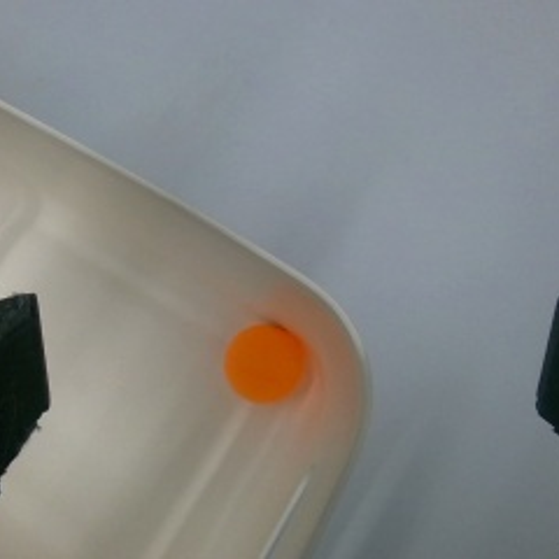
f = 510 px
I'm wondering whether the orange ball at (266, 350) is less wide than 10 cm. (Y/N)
Y
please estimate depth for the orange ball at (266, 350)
approximately 0.274 m
